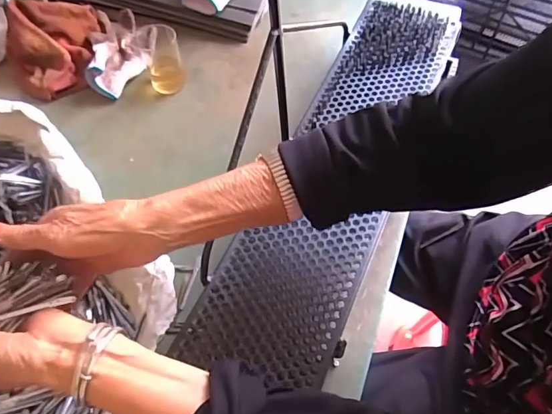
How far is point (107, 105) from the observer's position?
69.5 cm

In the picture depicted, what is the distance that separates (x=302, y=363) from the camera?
417mm

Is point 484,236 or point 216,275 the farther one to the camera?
point 484,236

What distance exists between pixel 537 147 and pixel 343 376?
0.293 m

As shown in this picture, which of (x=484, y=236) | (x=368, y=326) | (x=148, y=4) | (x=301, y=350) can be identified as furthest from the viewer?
(x=148, y=4)

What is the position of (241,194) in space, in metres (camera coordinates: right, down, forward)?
(-0.028, -0.010, 0.368)

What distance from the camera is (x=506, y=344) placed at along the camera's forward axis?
420 mm

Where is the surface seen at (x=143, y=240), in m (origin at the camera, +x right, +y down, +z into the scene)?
(-0.105, 0.027, 0.358)

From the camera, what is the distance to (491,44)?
5.114 ft

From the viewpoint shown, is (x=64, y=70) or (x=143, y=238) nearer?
(x=143, y=238)

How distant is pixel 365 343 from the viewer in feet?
1.570

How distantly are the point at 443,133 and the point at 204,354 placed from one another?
0.290 metres

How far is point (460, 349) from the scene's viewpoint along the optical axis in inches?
21.13

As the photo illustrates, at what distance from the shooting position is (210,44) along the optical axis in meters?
0.771

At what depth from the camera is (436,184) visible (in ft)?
1.202

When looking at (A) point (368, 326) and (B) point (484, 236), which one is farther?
(B) point (484, 236)

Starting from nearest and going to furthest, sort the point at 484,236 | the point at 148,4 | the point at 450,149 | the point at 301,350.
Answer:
the point at 450,149
the point at 301,350
the point at 484,236
the point at 148,4

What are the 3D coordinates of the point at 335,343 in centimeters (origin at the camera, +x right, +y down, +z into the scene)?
(5.9, 13.5, 42.7)

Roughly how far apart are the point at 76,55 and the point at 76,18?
5.8 cm

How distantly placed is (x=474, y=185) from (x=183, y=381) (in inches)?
10.95

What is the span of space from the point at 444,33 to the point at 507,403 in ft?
1.600

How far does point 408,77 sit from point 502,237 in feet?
0.824

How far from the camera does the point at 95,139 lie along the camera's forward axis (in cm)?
64.9
